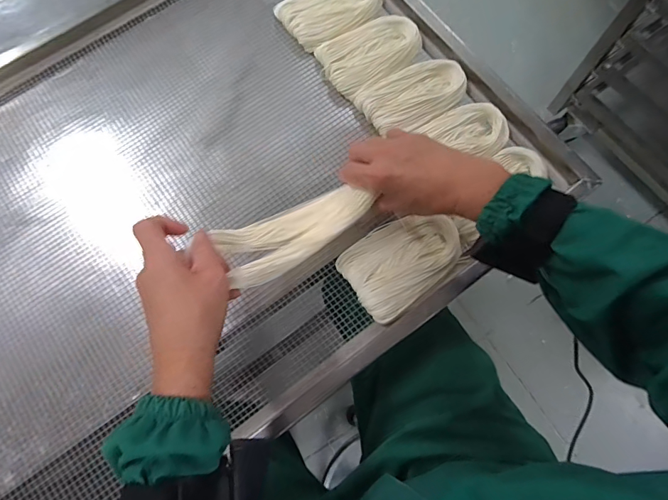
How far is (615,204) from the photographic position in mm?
1308

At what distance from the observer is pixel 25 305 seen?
489 millimetres

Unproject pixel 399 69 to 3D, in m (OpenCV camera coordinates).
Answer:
(0.084, -0.234, 0.547)

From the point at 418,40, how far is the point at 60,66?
48.8cm

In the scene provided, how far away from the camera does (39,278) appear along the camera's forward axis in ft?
1.635

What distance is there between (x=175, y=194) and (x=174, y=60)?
203 mm

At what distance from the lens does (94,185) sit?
1.738 feet

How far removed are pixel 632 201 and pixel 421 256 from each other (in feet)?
3.779

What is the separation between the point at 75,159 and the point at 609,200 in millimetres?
1421

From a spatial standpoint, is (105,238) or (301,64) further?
(301,64)

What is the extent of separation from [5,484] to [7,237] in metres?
0.274

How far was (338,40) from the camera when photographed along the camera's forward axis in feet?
1.809

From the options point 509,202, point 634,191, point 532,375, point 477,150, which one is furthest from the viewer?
point 634,191

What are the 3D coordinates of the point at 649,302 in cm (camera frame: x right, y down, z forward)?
(23.7, 4.0, 31.6)

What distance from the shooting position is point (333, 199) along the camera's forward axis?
461 millimetres

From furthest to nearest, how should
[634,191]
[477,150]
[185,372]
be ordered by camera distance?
[634,191] → [477,150] → [185,372]

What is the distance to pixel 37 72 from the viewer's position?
57.7 centimetres

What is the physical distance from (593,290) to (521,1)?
1527mm

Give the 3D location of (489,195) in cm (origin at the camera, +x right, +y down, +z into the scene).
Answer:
(13.5, -4.7, 36.6)

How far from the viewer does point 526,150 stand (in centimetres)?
51.6

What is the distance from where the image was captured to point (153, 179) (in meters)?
0.528

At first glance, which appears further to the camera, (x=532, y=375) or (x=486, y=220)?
(x=532, y=375)

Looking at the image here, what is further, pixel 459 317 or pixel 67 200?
pixel 459 317
